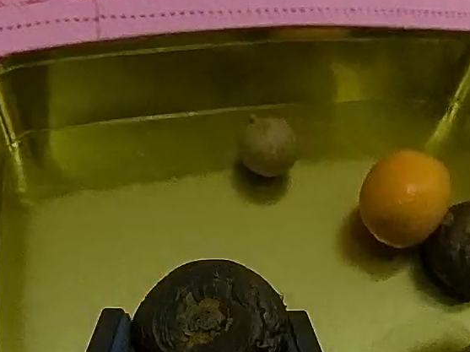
Is the small tan round fruit at pixel (x=267, y=145) more than 0.4 inches in width? Answer: Yep
which way does the small tan round fruit at pixel (x=267, y=145) need to move to get to the gold tin tray at pixel (x=48, y=259)? left or right? Answer: Left
The dark wrinkled fruit at pixel (x=210, y=345) is fixed. To meet it, should the gold tin tray at pixel (x=48, y=259) go farther from the camera or closer to the camera? Reply with one of those two words. Answer: Closer
In camera depth, does carrying the small tan round fruit at pixel (x=267, y=145) to the dark wrinkled fruit at pixel (x=210, y=345) take it farther from the lens or closer to the lens? Answer: Closer
is the gold tin tray at pixel (x=48, y=259) left or right of the dark wrinkled fruit at pixel (x=210, y=345) in this picture? Answer: Left
Starting at the small tan round fruit at pixel (x=267, y=145) in the picture, would you move down or up to reach the dark wrinkled fruit at pixel (x=210, y=345)? Answer: Down
When the gold tin tray at pixel (x=48, y=259) is moved to the small tan round fruit at pixel (x=267, y=145), is the motion up or down in the image? Answer: Up
